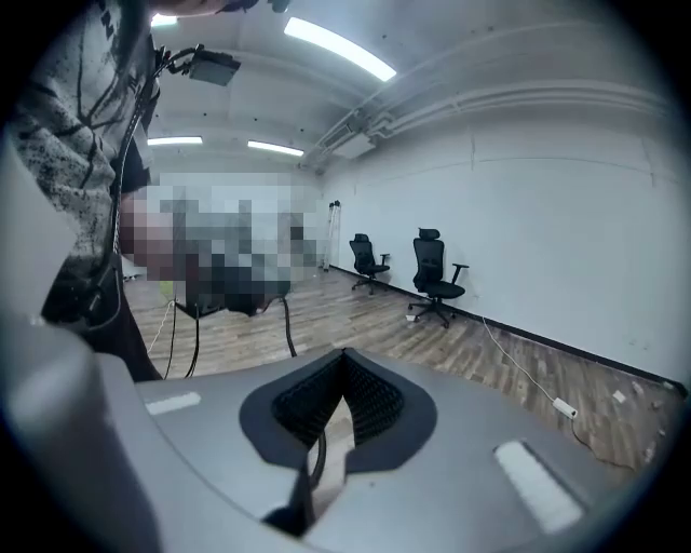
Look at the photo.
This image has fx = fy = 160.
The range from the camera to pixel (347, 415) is 77 centimeters.
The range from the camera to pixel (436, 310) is 196 centimeters.
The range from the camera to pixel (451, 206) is 206 centimeters.
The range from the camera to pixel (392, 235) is 303 centimeters.
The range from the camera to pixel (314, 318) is 195 centimeters.
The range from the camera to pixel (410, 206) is 263 centimeters.
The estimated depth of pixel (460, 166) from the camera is 184 centimeters.
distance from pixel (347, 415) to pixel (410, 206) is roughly 293 centimeters
